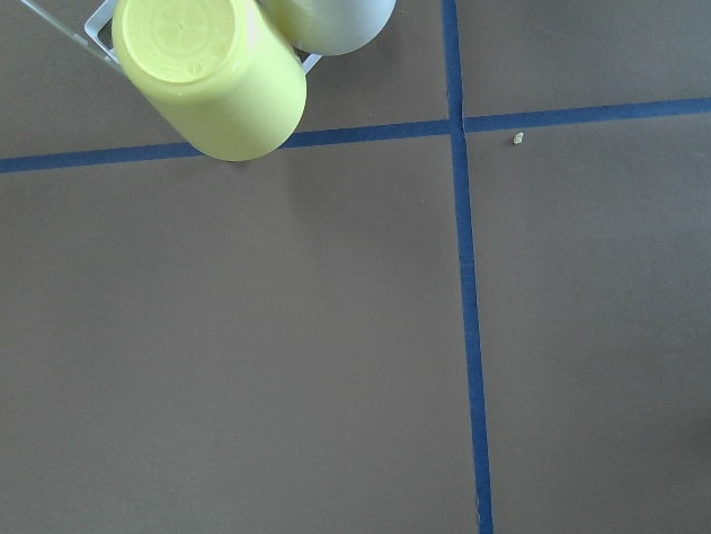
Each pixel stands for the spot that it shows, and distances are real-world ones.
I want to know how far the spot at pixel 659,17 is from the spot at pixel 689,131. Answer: 7.7 cm
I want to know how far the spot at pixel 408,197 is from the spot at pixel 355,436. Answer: 16.6 cm
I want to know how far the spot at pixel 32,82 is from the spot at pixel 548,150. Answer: 35.6 cm
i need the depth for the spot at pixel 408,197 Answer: 35.2 cm
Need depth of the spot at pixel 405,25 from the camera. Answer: 35.1 cm
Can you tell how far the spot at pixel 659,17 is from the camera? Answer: 34.1 cm
